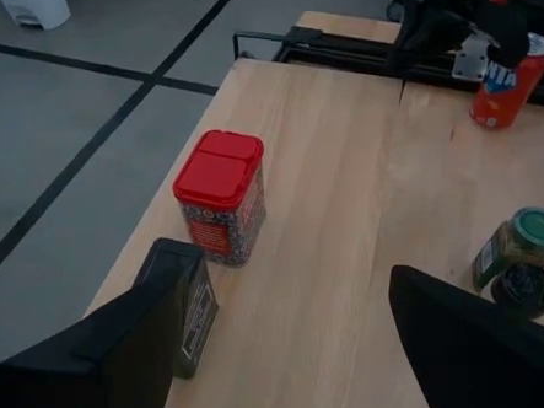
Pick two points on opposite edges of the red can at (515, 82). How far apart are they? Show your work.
Real size ≈ 6.7 cm
Endpoints: (489, 66), (531, 92)
Size in the image = √((531 − 489)² + (92 − 66)²) = 49 px
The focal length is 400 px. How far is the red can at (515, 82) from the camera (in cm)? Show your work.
Depth = focal length × real size / size in the image = 400 × 6.7 / 49 = 54.7 cm
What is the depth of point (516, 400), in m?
0.063
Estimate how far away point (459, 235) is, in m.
0.498
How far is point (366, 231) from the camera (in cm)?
50.5
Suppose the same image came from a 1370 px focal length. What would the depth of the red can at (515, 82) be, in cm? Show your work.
Depth = focal length × real size / size in the image = 1370 × 6.7 / 49 = 187.3 cm
